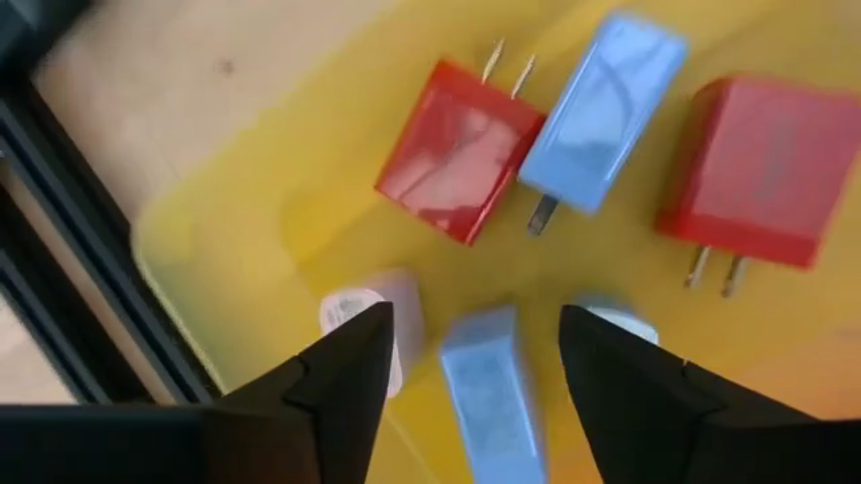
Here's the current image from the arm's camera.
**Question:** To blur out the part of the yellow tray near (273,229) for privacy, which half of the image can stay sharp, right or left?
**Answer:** right

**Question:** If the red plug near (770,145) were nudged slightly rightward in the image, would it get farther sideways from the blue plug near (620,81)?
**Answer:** yes

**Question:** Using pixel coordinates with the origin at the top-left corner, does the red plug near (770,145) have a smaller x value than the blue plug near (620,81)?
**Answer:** no

